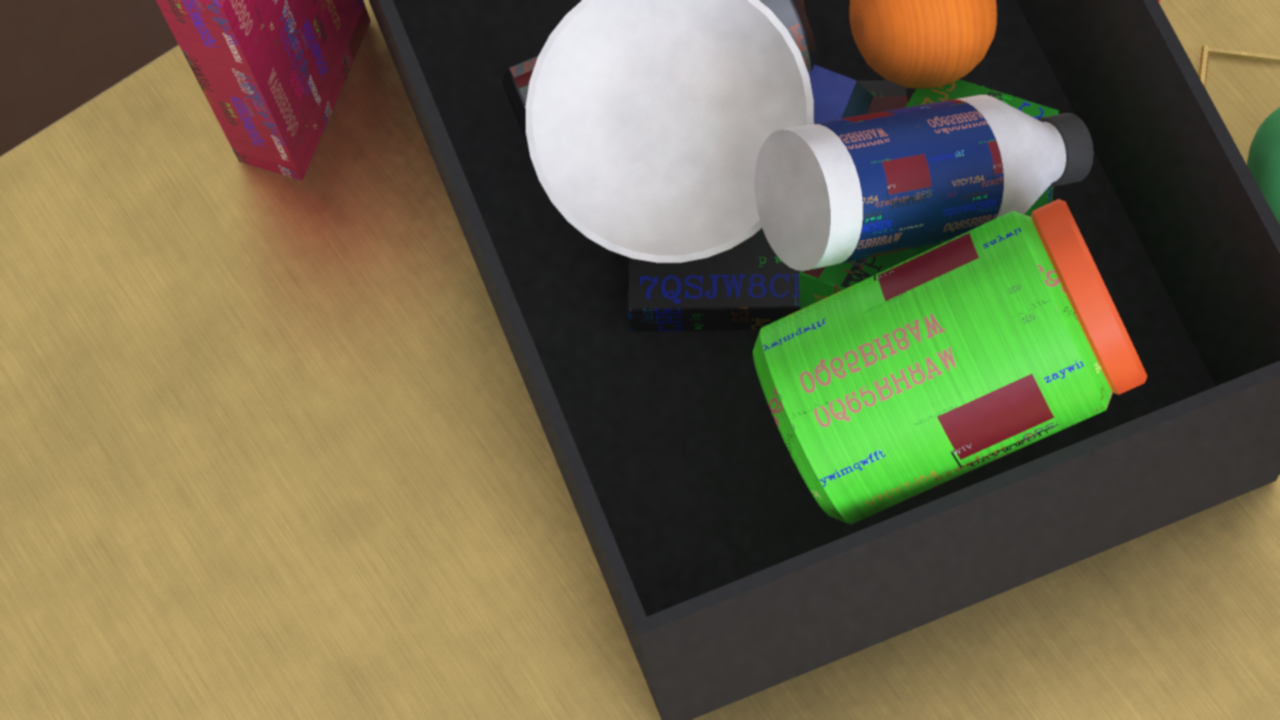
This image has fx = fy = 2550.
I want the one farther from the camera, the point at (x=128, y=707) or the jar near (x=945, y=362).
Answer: The point at (x=128, y=707)
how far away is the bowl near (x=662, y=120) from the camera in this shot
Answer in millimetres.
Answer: 1106 mm
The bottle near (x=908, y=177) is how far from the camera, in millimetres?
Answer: 1022 mm
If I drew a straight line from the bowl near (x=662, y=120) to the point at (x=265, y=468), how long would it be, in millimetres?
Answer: 258 mm
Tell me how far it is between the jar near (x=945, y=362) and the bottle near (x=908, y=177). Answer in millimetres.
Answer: 87 mm
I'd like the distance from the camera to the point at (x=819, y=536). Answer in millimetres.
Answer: 1163 mm
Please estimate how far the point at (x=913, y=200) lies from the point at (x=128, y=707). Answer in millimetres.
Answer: 431 mm
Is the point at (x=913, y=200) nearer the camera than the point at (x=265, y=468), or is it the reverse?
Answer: The point at (x=913, y=200)
